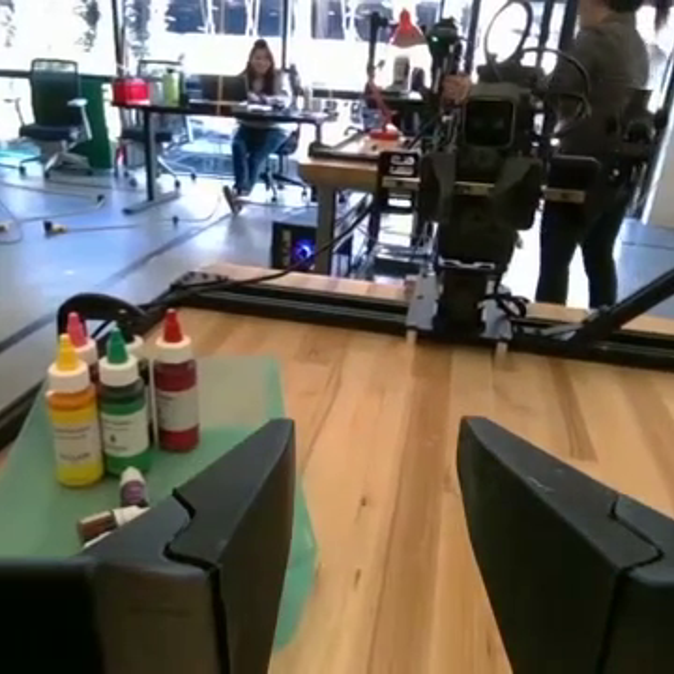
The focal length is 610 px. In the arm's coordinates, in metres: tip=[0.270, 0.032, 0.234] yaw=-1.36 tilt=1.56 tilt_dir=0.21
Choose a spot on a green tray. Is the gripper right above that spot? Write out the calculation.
Green tray: pixel (25, 527)
Where the gripper would land: below the image
Gap right in the image ≈ -0.202 m
Gap up in the image ≈ 0.245 m
Image right, in the arm's axes = (cos(yaw), sin(yaw)) = (cos(-1.36), sin(-1.36)) = (0.209, -0.978)
Image up, in the arm's axes = (-sin(yaw), cos(yaw)) = (0.978, 0.209)
Move = gap right * image right + gap up * image up = -0.202 * (0.209, -0.978) + 0.245 * (0.978, 0.209) = (0.197, 0.249) m
Goal = tip + move = (0.270, 0.032) + (0.197, 0.249) = (0.467, 0.281) m
Length of the move = sqrt(0.197^2 + 0.249^2) = 0.318 m
Lined up (within 0.02 m)? 0.318 >= 0.02, so no
